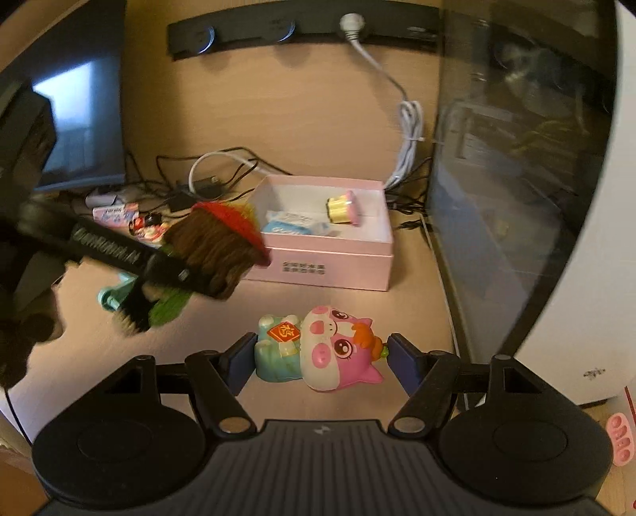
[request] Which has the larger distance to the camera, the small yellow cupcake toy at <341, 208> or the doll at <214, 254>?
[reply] The small yellow cupcake toy.
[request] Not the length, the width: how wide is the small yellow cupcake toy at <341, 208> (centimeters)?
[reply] 5.1 cm.
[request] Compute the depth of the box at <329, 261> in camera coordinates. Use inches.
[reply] 13.2 in.
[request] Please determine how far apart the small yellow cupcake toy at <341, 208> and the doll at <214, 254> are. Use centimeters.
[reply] 30.1 cm.
